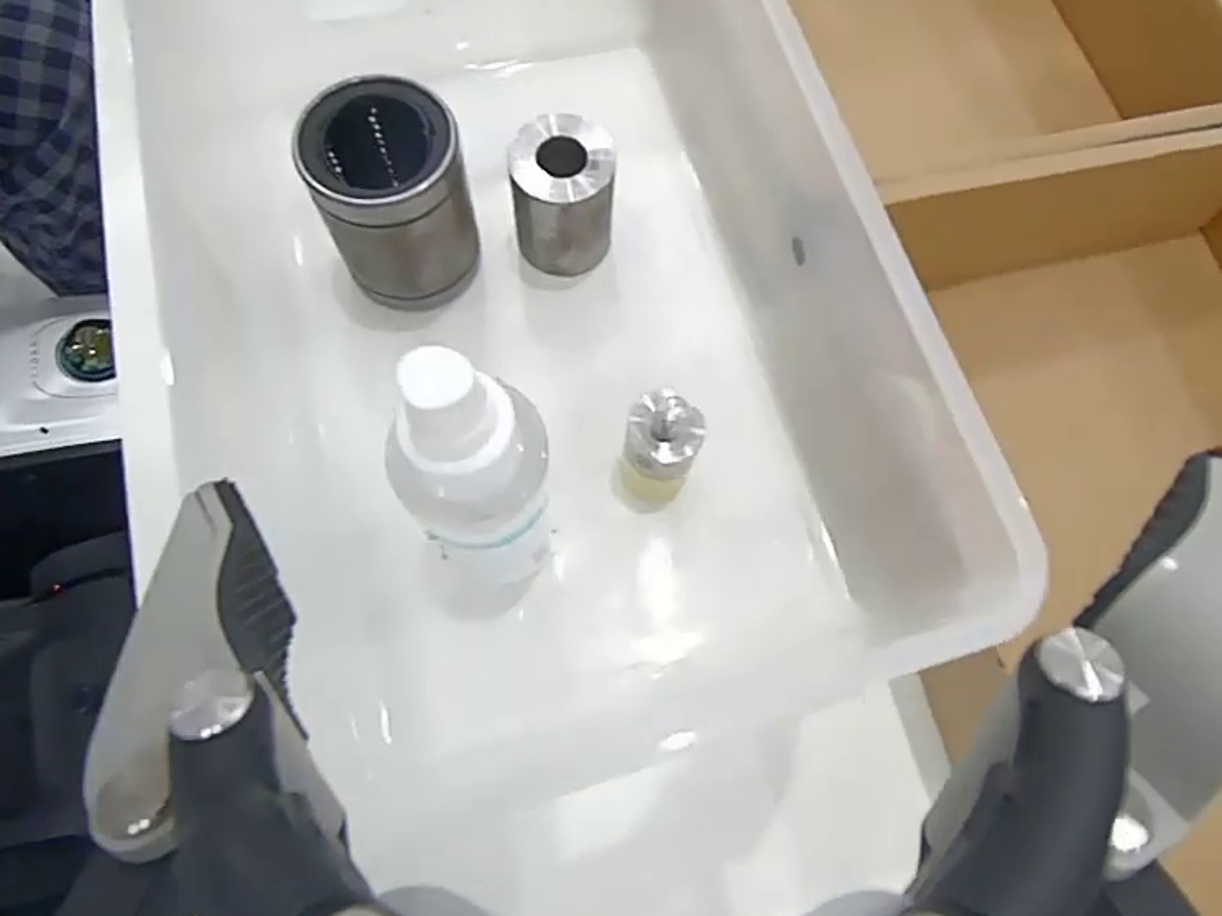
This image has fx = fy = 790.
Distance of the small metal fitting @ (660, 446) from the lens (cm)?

25.2 centimeters

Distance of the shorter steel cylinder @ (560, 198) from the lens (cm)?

27.4 centimeters

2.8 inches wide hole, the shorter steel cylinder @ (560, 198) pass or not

yes

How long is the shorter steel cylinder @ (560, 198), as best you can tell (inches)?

2.4 inches

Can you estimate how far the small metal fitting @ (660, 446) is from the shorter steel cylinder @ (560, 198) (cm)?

9.5 centimeters

